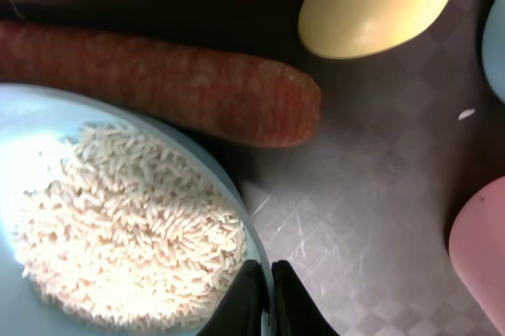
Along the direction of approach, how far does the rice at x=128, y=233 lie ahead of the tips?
roughly 2.3 centimeters
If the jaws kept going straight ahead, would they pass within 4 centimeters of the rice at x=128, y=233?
nope
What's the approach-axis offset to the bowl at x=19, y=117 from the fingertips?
roughly 2.5 centimeters
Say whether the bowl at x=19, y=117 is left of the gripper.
yep
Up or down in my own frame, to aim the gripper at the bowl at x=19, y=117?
up
